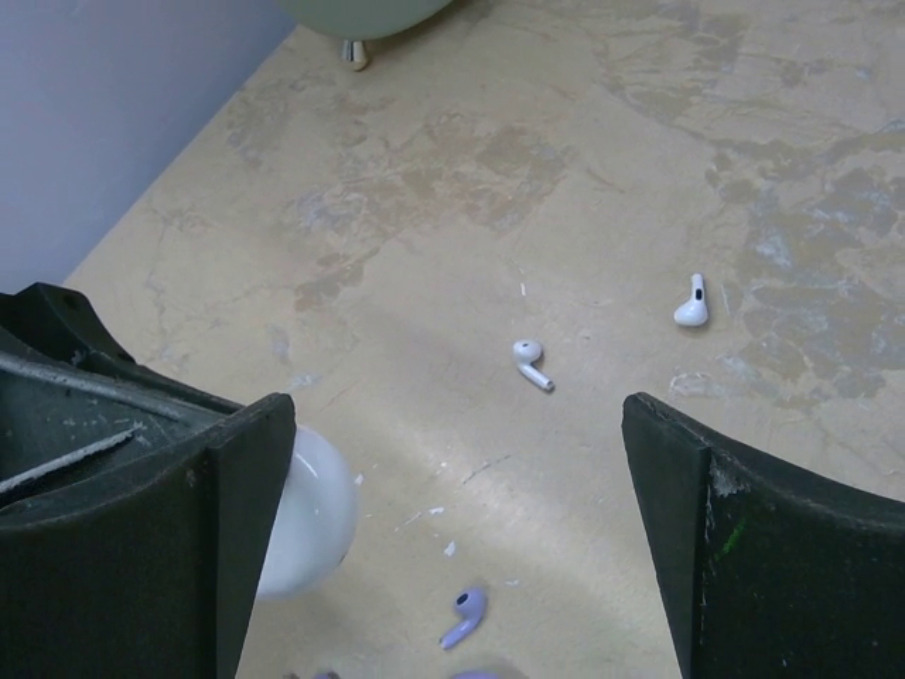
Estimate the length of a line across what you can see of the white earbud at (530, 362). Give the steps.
Actual span ≈ 2.6 cm
Opposite edges: (524, 340), (538, 385)
Span in pixels = √((538 − 524)² + (385 − 340)²) = 47 px
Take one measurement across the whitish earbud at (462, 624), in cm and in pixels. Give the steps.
Actual span ≈ 3.1 cm
Opposite edges: (455, 645), (477, 587)
Span in pixels = √((477 − 455)² + (645 − 587)²) = 62 px
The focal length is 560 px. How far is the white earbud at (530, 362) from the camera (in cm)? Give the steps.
Distance from the camera = focal length × actual span / span in pixels = 560 × 2.6 / 47 = 31.0 cm
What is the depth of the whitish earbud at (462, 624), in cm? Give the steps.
Distance from the camera = focal length × actual span / span in pixels = 560 × 3.1 / 62 = 28.0 cm
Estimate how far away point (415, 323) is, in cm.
36.3
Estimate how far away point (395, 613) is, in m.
0.29
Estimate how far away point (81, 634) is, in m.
0.07
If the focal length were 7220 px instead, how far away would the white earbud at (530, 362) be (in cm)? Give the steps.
Distance from the camera = focal length × actual span / span in pixels = 7220 × 2.6 / 47 = 399.4 cm
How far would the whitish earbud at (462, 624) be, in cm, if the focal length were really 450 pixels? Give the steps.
Distance from the camera = focal length × actual span / span in pixels = 450 × 3.1 / 62 = 22.5 cm
